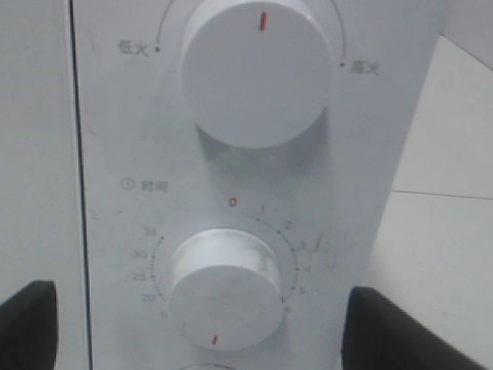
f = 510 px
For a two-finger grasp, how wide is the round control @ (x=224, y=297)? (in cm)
roughly 3.2 cm
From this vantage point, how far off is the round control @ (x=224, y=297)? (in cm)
15.5 cm or so.
